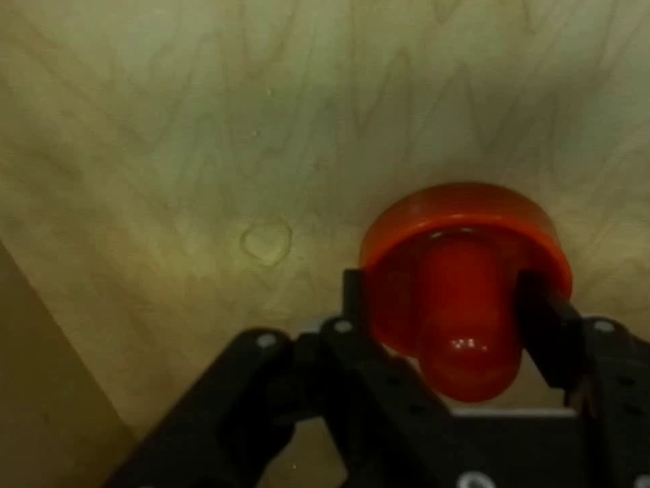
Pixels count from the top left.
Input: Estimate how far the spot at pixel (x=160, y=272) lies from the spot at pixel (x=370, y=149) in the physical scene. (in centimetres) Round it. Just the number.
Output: 10
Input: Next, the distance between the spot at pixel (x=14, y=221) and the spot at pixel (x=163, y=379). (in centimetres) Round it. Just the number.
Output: 11
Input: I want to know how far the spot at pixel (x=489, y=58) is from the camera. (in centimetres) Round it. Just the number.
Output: 14
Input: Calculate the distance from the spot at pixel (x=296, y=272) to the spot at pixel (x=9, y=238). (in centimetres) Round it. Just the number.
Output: 11
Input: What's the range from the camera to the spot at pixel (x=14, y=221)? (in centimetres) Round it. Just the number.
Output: 20
